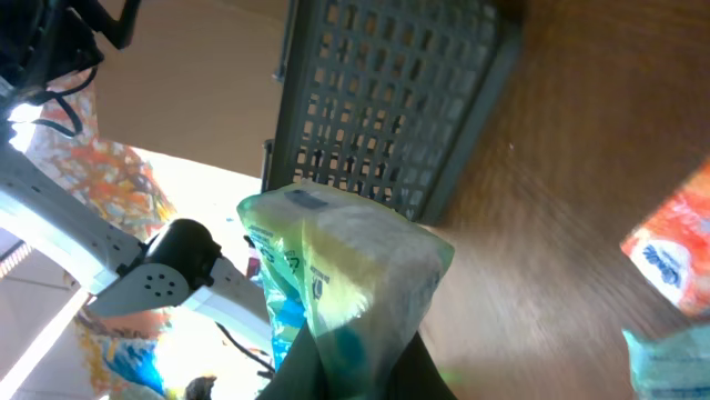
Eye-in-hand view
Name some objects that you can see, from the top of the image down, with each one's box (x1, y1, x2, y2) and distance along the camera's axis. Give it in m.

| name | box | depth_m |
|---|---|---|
| gray plastic basket | [264, 0, 520, 223] | 0.470 |
| orange snack bag | [621, 160, 710, 316] | 0.199 |
| teal plastic packet | [237, 181, 454, 398] | 0.072 |
| teal plastic packet | [623, 326, 710, 400] | 0.178 |

